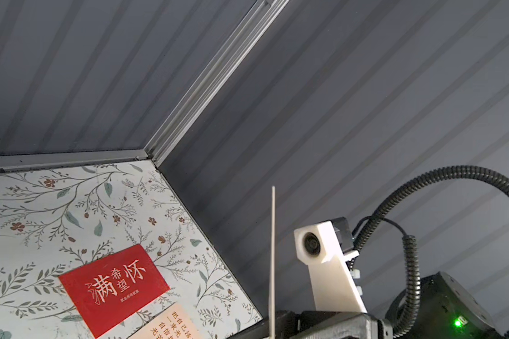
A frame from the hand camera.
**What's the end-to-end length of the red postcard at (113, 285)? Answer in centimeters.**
Estimated 13.2 centimeters.

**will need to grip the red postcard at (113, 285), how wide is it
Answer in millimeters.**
Just about 92 millimeters.

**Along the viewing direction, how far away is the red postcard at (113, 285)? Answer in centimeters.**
Roughly 45.6 centimeters from the viewpoint.

